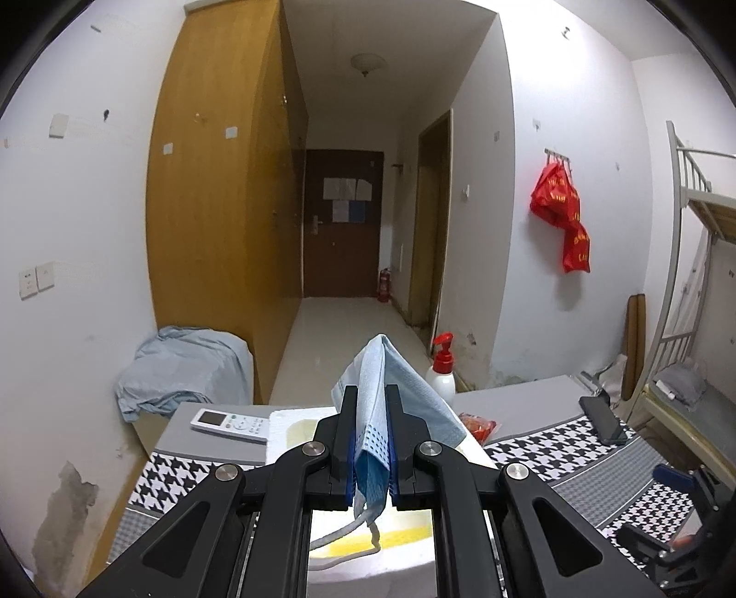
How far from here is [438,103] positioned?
1.89 metres

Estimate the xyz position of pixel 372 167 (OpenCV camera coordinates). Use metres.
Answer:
(0.040, -2.055, 3.411)

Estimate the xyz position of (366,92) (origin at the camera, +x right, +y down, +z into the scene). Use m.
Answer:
(-0.033, -2.507, 2.370)

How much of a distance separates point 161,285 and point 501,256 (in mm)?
1797

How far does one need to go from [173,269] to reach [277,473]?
150.1 cm

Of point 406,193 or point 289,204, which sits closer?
point 289,204

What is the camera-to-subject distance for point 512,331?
4.671 ft

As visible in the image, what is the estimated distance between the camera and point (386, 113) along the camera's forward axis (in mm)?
2991

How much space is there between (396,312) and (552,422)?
303.0 cm

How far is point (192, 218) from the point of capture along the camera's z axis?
110.3 centimetres

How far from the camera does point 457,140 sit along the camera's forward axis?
5.514 feet

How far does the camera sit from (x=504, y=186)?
124.8 cm

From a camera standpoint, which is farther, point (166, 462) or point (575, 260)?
point (575, 260)

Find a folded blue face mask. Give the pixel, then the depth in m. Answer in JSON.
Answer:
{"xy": [370, 441], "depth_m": 0.088}

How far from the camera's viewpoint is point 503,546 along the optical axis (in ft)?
0.16

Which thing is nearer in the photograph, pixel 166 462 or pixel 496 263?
pixel 166 462

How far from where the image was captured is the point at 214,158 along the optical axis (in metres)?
1.02

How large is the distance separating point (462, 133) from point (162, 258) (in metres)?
2.02
